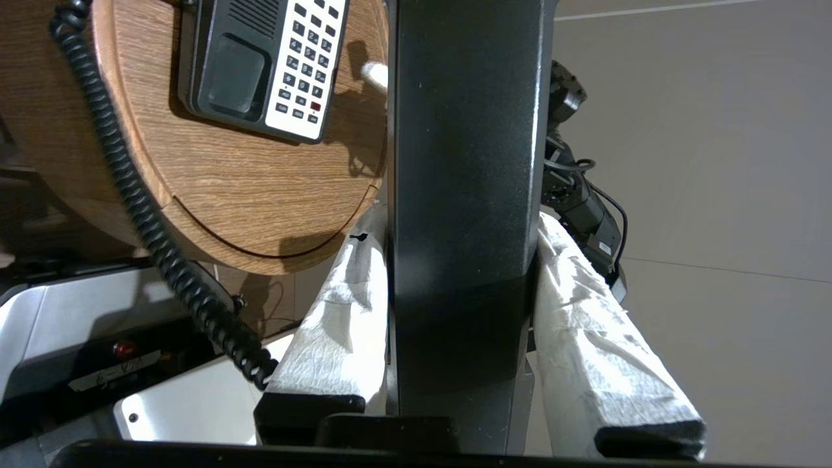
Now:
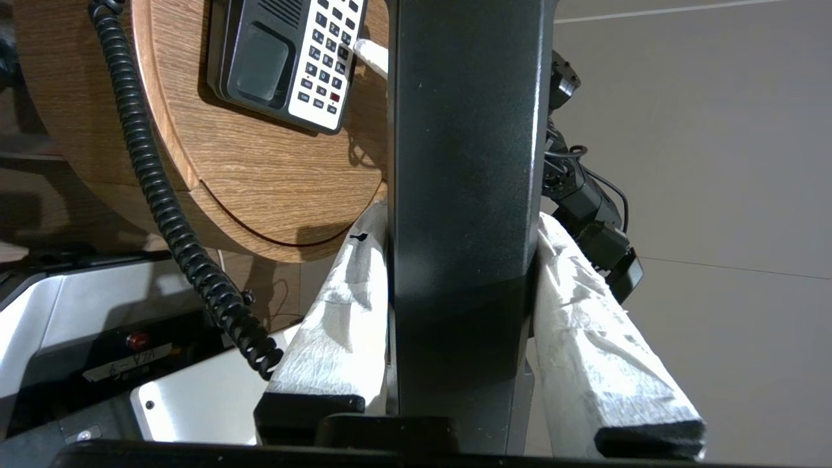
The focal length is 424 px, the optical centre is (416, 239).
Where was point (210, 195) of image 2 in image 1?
[185, 211]
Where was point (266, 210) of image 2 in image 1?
[246, 223]
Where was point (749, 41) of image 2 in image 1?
[744, 38]
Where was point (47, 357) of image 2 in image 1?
[30, 369]
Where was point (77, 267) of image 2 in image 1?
[61, 276]
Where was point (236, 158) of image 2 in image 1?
[212, 172]
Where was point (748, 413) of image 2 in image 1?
[742, 415]
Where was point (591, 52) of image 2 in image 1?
[585, 50]
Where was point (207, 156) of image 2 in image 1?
[180, 172]
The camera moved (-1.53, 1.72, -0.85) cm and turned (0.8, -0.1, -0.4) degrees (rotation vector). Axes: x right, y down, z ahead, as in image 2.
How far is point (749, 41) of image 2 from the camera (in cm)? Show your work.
Match in image 1: (744, 38)
Lens distortion: small
Corrected for the turn = (744, 38) rotated by (-0.8, 0.1, 0.4) degrees = (744, 47)
Disparity in y = 47 - 41 = 6 px, too small to triangulate
Depth: about 79.3 cm
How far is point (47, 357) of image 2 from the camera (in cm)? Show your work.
Match in image 1: (30, 369)
Lens distortion: small
Corrected for the turn = (30, 369) rotated by (-0.8, 0.1, 0.4) degrees = (29, 373)
Disparity in x = 29 - 47 = -18 px
Pixels from centre = 29 - 416 = -387 px
Depth = (focal length * move right - pixels from centre * move ahead) / disparity = (424 * (-1.53) - (-387) * (-0.85)) / (-18) = (-648.72 - 328.95) / (-18) = -977.67 / (-18) = 54.3 cm
